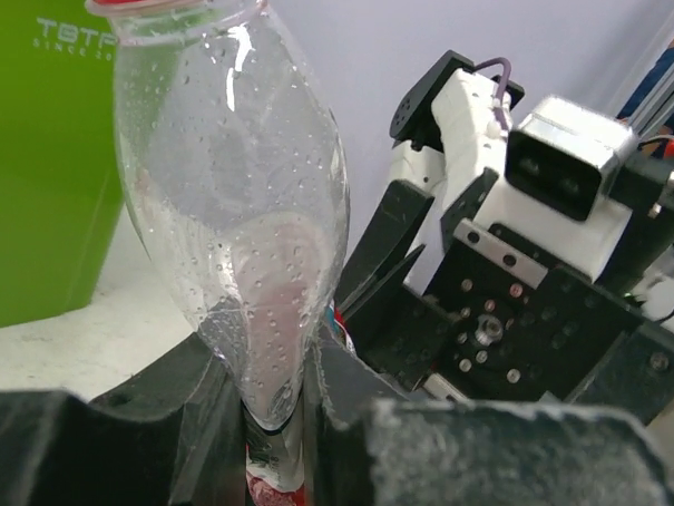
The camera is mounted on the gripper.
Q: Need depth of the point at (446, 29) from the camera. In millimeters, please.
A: Approx. 715 millimeters
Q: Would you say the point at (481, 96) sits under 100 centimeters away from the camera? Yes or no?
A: Yes
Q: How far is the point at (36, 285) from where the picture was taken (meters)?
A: Approx. 0.466 meters
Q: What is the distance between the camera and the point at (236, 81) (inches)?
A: Approx. 3.3 inches
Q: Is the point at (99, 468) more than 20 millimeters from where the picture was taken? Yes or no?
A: Yes
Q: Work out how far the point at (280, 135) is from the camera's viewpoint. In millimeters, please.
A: Approx. 90 millimeters
